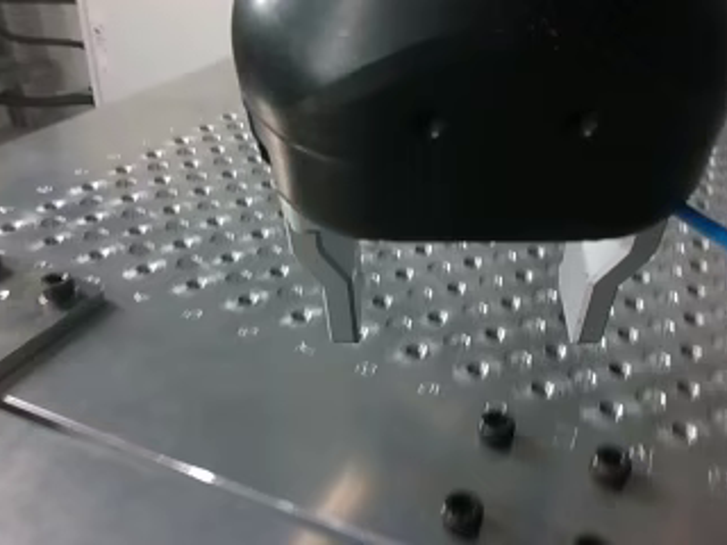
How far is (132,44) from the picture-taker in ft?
5.28

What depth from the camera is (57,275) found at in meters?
0.22

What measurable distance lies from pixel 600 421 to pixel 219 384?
10.7 centimetres

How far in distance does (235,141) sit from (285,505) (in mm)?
223

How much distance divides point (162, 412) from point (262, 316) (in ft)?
0.16

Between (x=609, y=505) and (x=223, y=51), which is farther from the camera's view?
(x=223, y=51)

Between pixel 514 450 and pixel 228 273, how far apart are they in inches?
4.68

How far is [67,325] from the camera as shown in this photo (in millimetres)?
215

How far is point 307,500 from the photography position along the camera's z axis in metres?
0.16

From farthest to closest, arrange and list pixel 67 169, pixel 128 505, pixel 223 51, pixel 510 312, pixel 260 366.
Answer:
pixel 223 51
pixel 67 169
pixel 510 312
pixel 260 366
pixel 128 505

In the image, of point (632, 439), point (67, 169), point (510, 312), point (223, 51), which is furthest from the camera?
point (223, 51)

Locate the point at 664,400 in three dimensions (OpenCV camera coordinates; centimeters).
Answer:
(8.8, 3.8, 19.5)

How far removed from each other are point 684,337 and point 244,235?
0.535 feet

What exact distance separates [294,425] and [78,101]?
204.4cm

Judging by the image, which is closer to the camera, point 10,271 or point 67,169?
point 10,271

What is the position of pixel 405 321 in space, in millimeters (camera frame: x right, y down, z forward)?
(14, 16, 225)

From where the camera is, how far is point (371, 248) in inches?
10.38

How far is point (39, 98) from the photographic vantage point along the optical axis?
2.00m

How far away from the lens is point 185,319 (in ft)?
0.73

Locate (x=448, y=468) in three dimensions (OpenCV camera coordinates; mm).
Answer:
(21, 50, 172)

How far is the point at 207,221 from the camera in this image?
10.93 inches

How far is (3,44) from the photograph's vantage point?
1942 mm

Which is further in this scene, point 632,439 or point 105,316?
point 105,316
